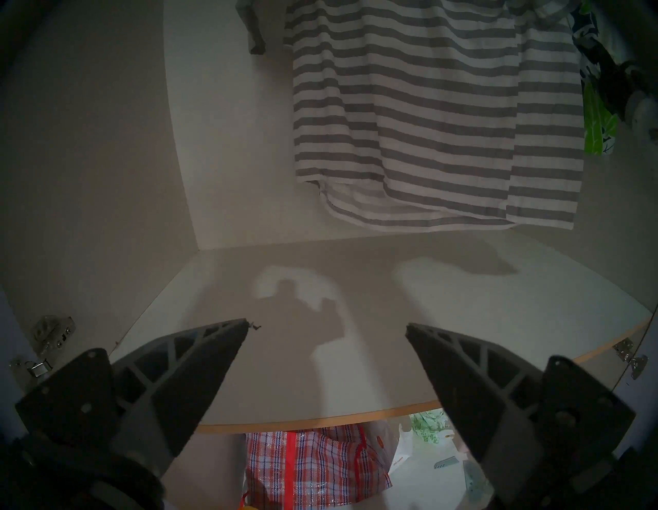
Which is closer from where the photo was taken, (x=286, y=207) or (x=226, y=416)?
(x=226, y=416)

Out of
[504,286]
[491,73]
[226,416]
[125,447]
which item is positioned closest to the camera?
[125,447]

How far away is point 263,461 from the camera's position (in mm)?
675

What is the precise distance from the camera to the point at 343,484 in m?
0.64

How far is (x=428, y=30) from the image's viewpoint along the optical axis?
29.8cm

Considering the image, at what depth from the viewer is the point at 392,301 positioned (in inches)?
16.90

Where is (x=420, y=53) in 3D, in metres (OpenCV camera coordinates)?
(0.134, -0.290, 0.319)

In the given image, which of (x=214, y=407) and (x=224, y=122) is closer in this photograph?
(x=214, y=407)

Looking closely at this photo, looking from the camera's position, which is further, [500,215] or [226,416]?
[500,215]

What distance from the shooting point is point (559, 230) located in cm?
57.1

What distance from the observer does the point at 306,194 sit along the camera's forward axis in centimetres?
65.9

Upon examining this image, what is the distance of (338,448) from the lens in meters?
0.68

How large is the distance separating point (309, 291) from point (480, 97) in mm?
412

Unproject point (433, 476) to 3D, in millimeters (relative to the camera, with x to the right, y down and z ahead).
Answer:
(373, 785, 736)

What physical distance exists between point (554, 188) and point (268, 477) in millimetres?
973

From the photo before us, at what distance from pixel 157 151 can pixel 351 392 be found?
0.59 meters

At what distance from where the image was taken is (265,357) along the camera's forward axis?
1.052ft

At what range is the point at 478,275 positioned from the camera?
0.49 meters

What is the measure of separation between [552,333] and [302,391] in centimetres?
36.7

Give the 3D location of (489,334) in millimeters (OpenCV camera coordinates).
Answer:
(232, 116, 334)

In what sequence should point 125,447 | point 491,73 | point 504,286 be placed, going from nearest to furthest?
1. point 125,447
2. point 491,73
3. point 504,286

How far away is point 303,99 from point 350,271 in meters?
0.34

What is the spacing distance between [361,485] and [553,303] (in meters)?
0.73
